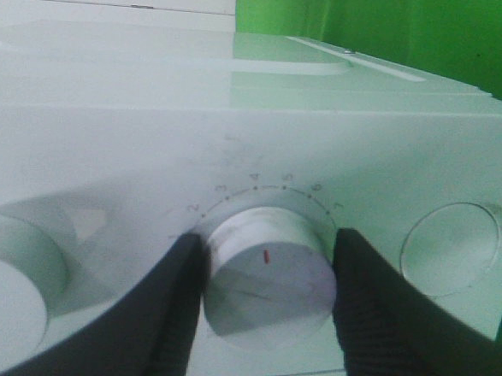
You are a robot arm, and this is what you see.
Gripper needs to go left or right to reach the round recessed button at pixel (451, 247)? Right
